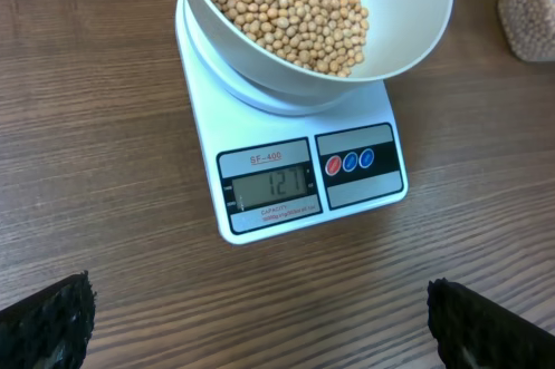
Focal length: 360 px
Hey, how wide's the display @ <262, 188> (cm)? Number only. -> 2.1
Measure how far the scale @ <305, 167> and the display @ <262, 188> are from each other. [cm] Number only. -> 3.5
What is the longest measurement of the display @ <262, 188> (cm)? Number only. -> 5.1
